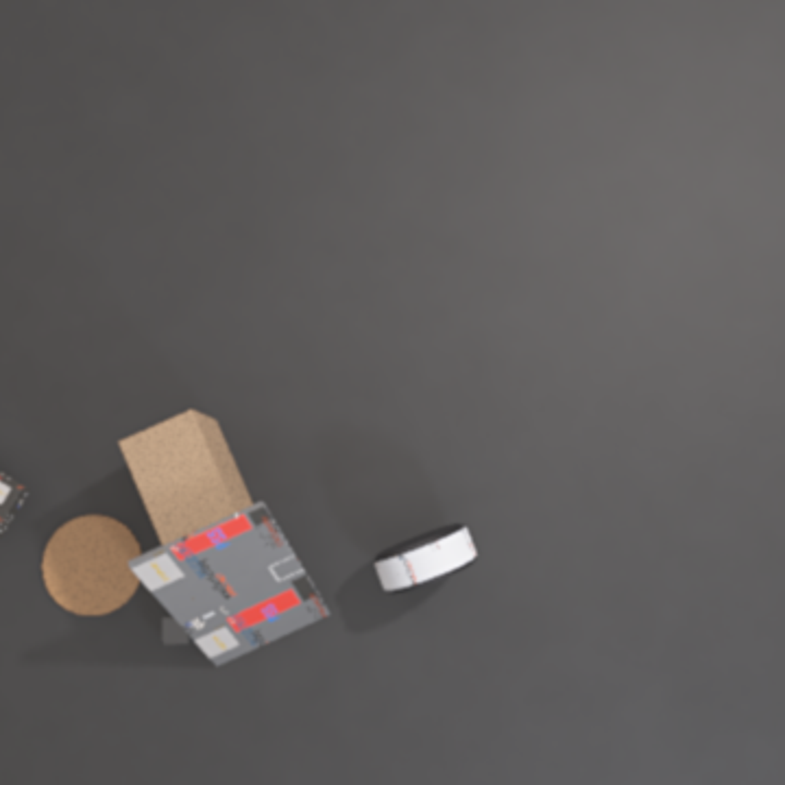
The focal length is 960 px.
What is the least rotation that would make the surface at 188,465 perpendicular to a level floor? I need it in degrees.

90°

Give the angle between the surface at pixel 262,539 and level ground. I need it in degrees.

53°

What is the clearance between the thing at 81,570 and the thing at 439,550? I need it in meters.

0.213 m

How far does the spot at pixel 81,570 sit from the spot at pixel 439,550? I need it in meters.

0.329 m

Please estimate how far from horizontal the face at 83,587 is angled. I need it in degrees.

0°

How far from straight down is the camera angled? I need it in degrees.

6°

